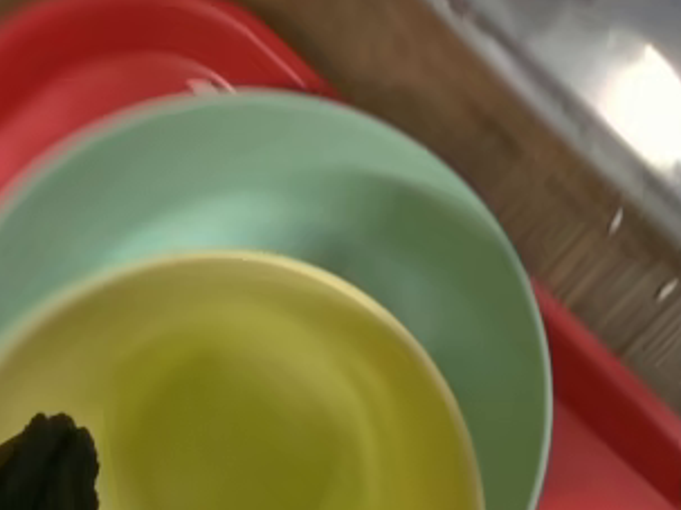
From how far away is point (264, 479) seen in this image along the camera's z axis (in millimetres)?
181

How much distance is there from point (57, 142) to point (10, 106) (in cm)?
1.4

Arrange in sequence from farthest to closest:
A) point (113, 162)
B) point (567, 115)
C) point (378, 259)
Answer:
point (567, 115)
point (378, 259)
point (113, 162)

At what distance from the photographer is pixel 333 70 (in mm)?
199

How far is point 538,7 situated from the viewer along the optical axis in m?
0.201

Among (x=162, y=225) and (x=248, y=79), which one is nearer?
(x=162, y=225)

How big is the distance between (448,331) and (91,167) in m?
0.082

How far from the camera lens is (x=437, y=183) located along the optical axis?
0.149 meters

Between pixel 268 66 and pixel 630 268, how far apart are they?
0.113 metres

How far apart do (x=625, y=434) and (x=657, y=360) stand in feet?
0.083

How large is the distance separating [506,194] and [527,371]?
0.218 feet

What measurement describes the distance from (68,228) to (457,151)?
10.2cm

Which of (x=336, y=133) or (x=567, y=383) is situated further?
(x=567, y=383)

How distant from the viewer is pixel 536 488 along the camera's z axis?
14.2 cm

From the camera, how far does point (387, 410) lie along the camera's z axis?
0.163 m

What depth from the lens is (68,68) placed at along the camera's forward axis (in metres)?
0.189

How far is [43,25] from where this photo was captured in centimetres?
17.9

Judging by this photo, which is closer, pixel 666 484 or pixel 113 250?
pixel 113 250

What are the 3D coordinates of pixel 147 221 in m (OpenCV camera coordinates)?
(-0.041, -0.008, 0.159)

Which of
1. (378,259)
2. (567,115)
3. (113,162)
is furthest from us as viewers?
(567,115)

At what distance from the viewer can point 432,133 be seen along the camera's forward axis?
7.84 inches

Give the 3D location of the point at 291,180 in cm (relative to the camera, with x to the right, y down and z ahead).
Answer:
(-1.1, -1.6, 16.0)

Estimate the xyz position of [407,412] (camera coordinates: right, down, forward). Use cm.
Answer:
(1.5, 3.3, 15.8)
